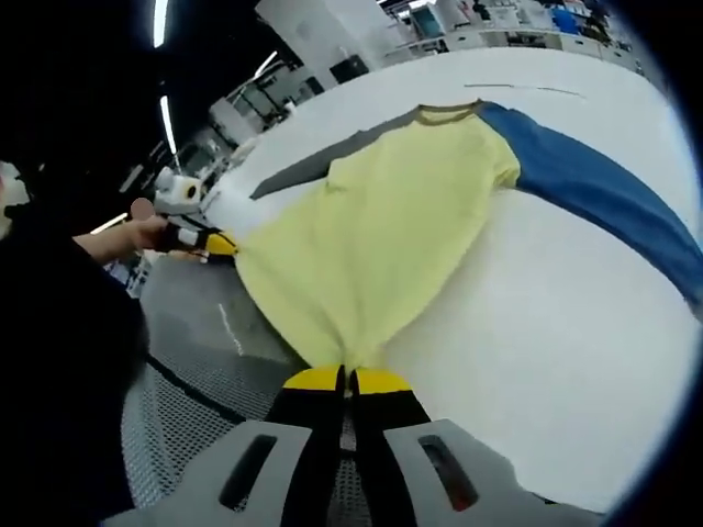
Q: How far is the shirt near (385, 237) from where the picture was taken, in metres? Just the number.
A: 0.208
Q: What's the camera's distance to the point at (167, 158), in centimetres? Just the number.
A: 406.5
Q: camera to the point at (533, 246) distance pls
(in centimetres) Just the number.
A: 14.0
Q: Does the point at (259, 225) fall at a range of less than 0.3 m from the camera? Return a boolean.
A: False
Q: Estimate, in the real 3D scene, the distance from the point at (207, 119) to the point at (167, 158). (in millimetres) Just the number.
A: 1400
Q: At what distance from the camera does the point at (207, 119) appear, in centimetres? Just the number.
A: 404.5
